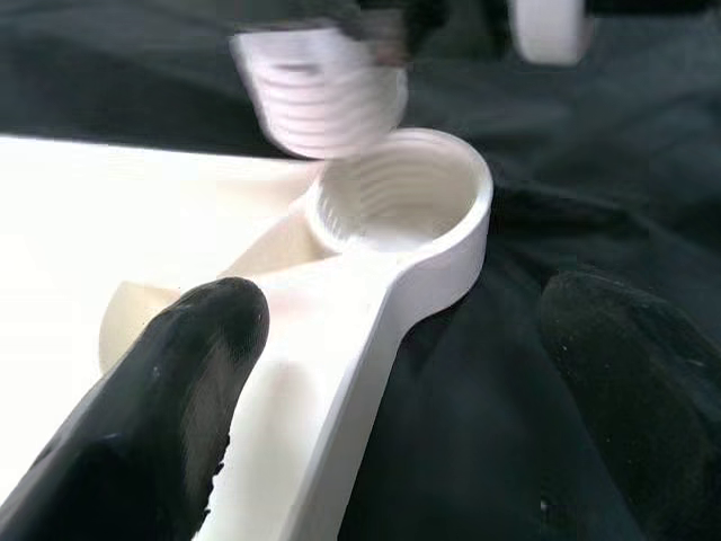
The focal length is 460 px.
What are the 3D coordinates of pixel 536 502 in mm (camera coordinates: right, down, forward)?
(46, 62, 121)

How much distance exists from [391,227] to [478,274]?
4.6cm

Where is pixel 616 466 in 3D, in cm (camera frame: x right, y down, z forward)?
(4.1, 3.2, 7.4)

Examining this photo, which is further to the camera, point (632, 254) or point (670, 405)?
point (632, 254)

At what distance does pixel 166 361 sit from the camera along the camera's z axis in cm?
6.5

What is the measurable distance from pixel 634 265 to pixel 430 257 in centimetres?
8.7

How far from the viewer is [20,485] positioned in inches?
2.21

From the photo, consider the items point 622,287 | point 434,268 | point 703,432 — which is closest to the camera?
point 703,432

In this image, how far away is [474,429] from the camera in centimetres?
14.2

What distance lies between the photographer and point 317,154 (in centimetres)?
14.6

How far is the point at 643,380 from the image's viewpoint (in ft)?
0.22

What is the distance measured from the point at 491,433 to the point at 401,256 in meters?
0.06

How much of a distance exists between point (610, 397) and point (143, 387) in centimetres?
7.3

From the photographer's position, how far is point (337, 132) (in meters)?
0.14

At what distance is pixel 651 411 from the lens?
0.07 m

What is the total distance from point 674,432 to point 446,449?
86 mm

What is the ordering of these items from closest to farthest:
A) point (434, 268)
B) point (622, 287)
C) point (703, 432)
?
point (703, 432) < point (622, 287) < point (434, 268)

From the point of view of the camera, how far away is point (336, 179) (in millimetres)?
186

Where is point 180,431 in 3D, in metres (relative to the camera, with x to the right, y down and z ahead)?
(-0.025, 0.022, 0.062)

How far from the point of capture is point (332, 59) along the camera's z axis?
114 millimetres

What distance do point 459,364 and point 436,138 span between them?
0.09m

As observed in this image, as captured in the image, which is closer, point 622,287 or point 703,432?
point 703,432

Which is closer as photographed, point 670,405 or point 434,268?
point 670,405
